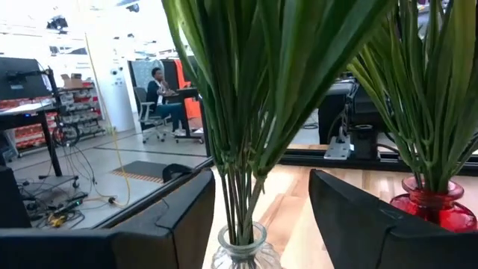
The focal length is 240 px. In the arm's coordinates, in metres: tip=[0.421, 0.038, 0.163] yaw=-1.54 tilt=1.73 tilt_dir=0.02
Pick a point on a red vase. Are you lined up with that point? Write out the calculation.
Red vase: pixel (437, 208)
Spot straight below the gripper: (263, 179)
Error right in the image ≈ 0.122 m
Error up in the image ≈ 0.049 m (as if seen from straight overhead; perspective puts the point's pixel below the landing spot)
Image right, in the arm's axes = (cos(yaw), sin(yaw)) = (cos(-1.54), sin(-1.54)) = (0.031, -1.000)
Image up, in the arm's axes = (-sin(yaw), cos(yaw)) = (1.000, 0.031)
Move = error right × image right + error up × image up = 0.122 × (0.031, -1.000) + 0.049 × (1.000, 0.031) = (0.053, -0.120) m
Goal = tip + move = (0.421, 0.038) + (0.053, -0.120) = (0.474, -0.082) m
Distance to move = √(0.053² + (-0.120)²) = 0.131 m
Lined up (within 0.02 m)? 0.131 ≥ 0.02, so no
